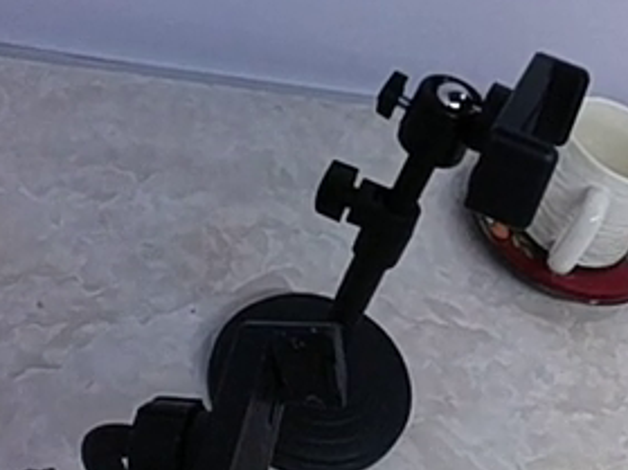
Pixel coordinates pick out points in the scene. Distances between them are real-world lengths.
As the crow flies, the spot at (x=10, y=239) to the spot at (x=487, y=77) is 40.9 cm.
Of the spot at (x=527, y=88) and the spot at (x=446, y=408), the more distant from the viewpoint is the spot at (x=446, y=408).
Taking the spot at (x=316, y=446) as the reference, the spot at (x=487, y=77) is farther away by 25.0 cm.
The spot at (x=325, y=210) lies at a distance from the spot at (x=527, y=88) of about 10.5 cm.
Seen from the camera, the spot at (x=325, y=210) lies at a depth of 34.1 cm.
The spot at (x=181, y=230) and the spot at (x=316, y=446) sit about 16.3 cm from each other.
